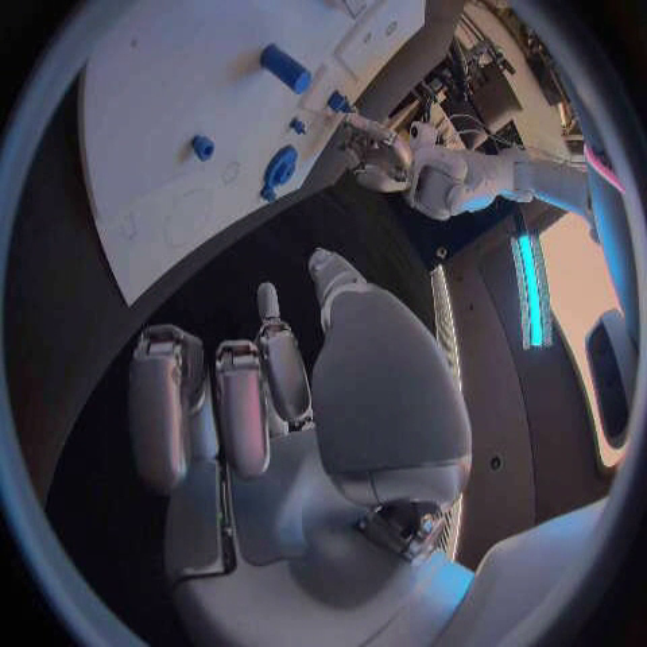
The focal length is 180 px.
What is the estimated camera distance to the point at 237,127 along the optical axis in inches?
4.77

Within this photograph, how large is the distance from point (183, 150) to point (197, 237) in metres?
0.12

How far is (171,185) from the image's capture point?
0.344ft

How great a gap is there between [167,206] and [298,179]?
0.30 meters

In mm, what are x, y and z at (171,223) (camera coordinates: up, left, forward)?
(78, 145, 134)

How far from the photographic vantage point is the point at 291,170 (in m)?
0.25

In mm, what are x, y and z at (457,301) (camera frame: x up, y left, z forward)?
(251, -2029, 2229)

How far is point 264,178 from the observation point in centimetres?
23.3

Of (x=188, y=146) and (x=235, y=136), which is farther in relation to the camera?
(x=235, y=136)

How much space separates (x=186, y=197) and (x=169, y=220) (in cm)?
2.4

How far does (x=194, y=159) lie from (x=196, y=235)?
96mm

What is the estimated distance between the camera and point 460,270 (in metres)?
2.35

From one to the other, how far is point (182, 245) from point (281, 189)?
217 millimetres

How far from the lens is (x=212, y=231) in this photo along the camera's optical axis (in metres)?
0.21

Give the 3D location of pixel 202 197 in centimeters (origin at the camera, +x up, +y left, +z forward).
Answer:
(10.6, 12.4, 15.2)

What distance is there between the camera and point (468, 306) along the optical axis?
2.04m

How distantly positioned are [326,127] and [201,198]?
24.8 centimetres

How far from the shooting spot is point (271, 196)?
0.26 meters

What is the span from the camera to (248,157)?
6.64 inches
